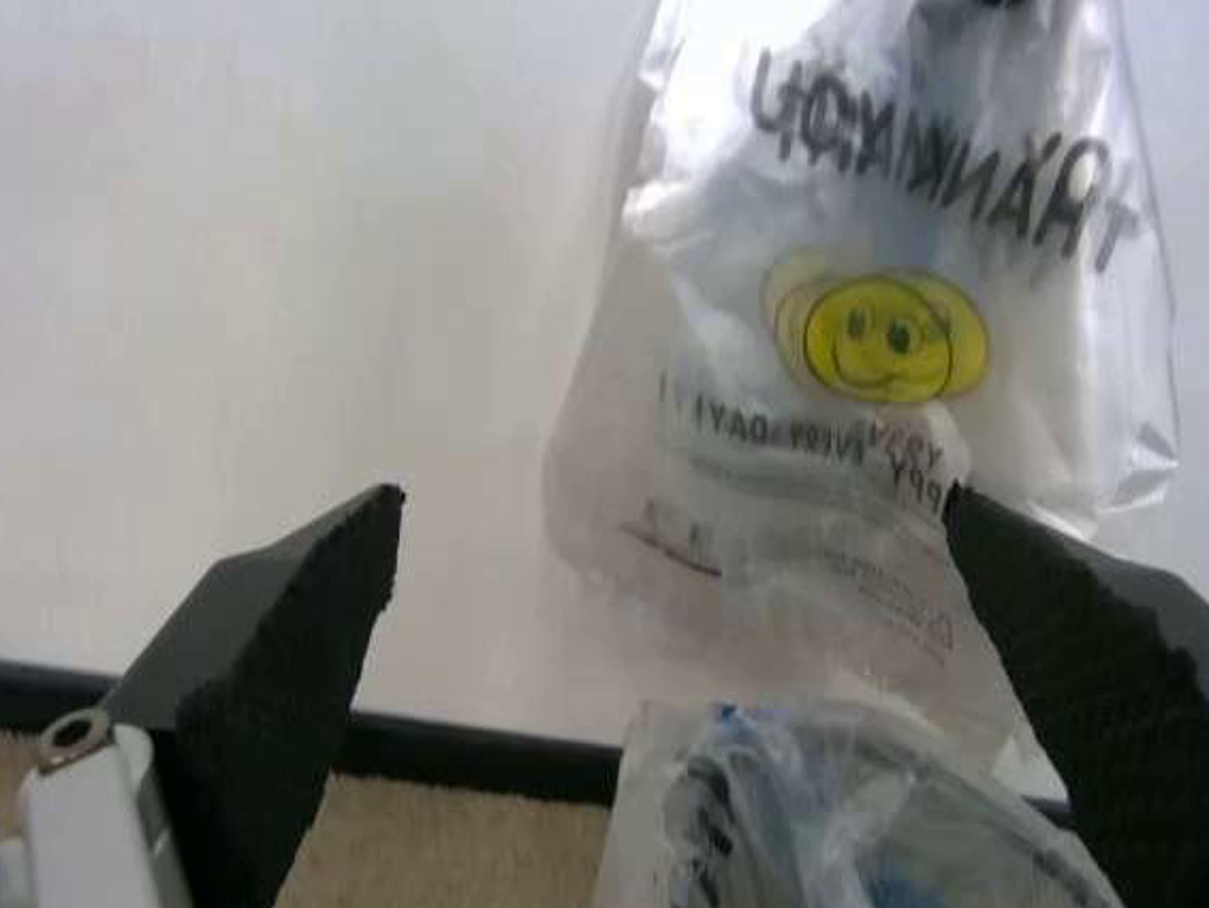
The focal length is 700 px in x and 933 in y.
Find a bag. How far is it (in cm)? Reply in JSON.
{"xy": [887, 291], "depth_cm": 42.4}
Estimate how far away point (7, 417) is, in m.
0.425
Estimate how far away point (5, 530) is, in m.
0.451
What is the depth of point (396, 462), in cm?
46.7
